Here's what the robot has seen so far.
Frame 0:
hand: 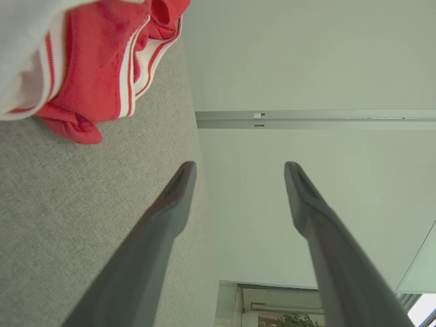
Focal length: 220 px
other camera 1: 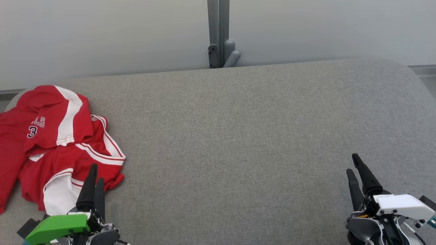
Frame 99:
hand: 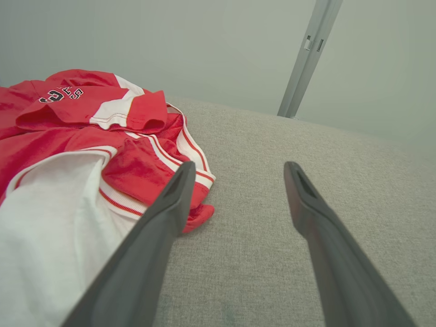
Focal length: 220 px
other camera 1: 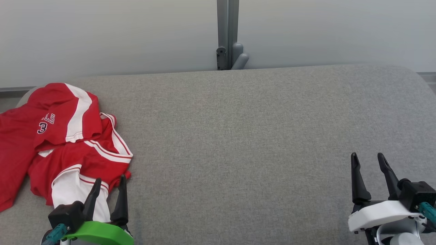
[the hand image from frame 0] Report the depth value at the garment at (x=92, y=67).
roughly 123 mm
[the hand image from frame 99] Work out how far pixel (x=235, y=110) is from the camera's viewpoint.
roughly 432 mm
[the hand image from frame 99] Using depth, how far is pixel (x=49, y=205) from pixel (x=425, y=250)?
roughly 351 mm
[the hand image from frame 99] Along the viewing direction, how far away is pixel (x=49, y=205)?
roughly 145 mm
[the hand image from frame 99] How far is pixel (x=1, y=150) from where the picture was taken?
roughly 176 mm
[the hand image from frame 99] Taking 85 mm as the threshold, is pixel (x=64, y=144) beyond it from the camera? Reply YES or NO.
YES
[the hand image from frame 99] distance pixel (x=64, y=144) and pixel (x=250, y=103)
roughly 622 mm
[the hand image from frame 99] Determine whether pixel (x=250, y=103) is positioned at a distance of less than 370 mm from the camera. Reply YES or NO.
NO
